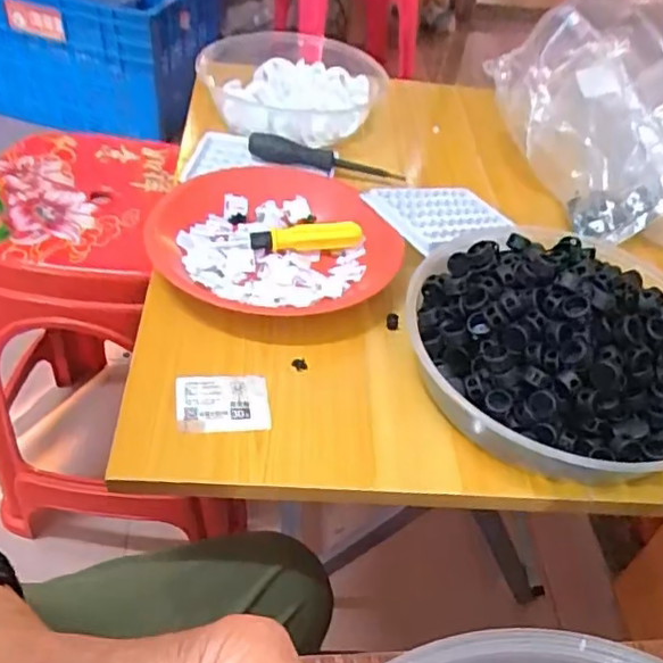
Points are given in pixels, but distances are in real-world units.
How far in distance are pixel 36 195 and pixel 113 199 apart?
7.3 cm

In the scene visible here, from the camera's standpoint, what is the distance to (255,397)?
17.27 inches

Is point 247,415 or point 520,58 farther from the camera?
point 520,58

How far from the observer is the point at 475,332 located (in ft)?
1.467

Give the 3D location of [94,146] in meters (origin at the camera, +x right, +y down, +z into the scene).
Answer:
(-0.264, -0.199, 0.780)

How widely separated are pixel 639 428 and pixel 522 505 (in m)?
0.092

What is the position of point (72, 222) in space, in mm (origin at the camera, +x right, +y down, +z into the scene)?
(-252, -101, 667)

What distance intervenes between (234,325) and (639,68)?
1.592ft

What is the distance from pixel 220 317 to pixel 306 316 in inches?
2.44

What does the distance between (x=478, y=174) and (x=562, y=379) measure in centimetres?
42.9

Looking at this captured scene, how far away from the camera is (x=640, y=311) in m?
0.442

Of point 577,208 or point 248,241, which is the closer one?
point 248,241

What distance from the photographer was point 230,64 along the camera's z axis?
2.551 ft

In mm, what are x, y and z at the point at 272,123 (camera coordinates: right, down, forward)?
(-58, -192, 680)

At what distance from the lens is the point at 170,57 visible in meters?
1.669

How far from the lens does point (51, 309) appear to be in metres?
0.638

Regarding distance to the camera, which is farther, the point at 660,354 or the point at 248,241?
the point at 248,241

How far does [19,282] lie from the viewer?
0.626m

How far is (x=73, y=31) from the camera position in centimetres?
146.5

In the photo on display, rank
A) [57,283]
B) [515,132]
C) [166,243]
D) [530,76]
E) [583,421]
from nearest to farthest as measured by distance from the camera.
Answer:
1. [583,421]
2. [166,243]
3. [57,283]
4. [530,76]
5. [515,132]

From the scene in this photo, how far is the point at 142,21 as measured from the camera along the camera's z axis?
1373 mm

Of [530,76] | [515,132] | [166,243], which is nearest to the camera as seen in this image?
[166,243]

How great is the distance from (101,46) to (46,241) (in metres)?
0.990
